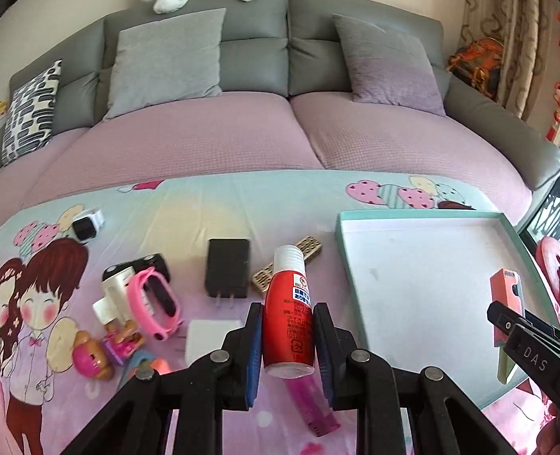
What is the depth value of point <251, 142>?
About 0.451 m.
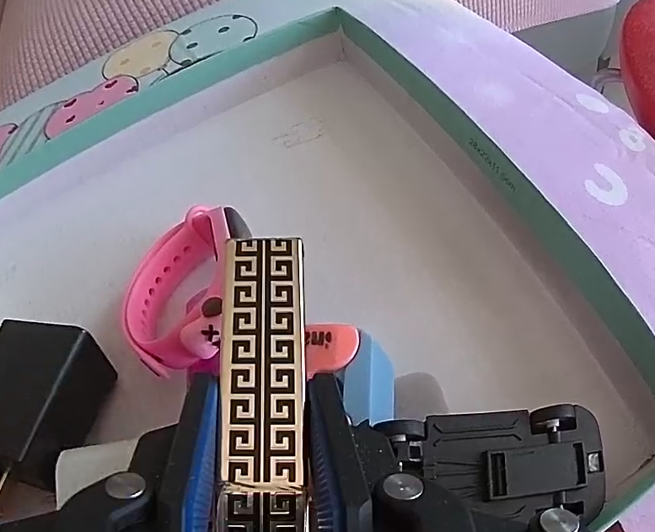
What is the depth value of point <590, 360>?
About 0.156 m.
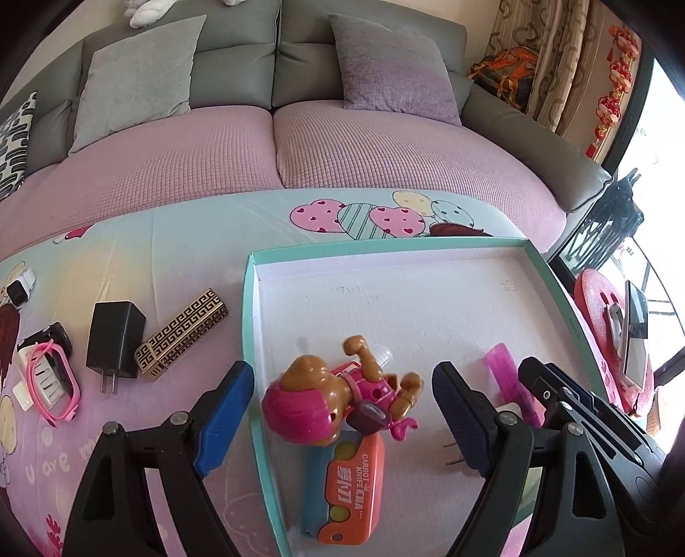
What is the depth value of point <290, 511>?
About 0.112 m.
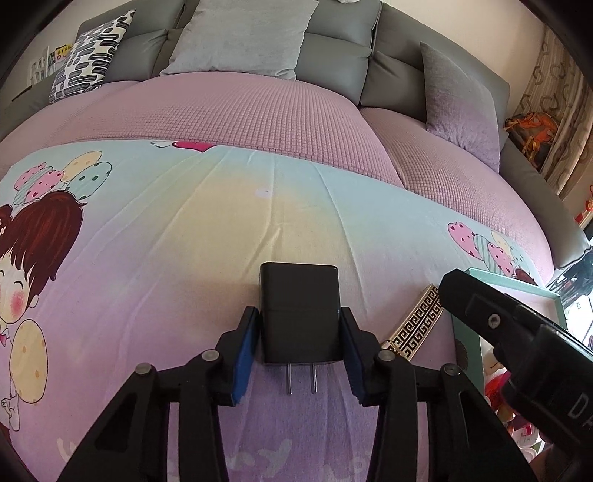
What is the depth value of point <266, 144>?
About 0.263 m.
